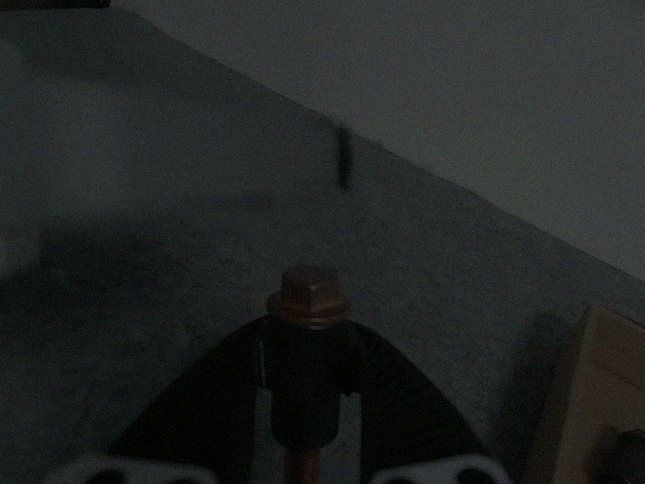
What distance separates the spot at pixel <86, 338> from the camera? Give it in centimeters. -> About 23.0 centimetres.
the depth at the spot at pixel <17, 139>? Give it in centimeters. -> About 6.6 centimetres.
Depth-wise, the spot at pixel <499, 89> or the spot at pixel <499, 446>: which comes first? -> The spot at pixel <499, 446>.
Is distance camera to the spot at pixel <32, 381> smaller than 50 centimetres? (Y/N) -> Y.
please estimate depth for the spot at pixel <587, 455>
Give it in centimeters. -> About 24.7 centimetres.
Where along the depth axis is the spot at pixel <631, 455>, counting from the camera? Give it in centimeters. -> About 23.6 centimetres.
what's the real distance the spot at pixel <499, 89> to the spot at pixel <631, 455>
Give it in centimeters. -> About 31.2 centimetres.
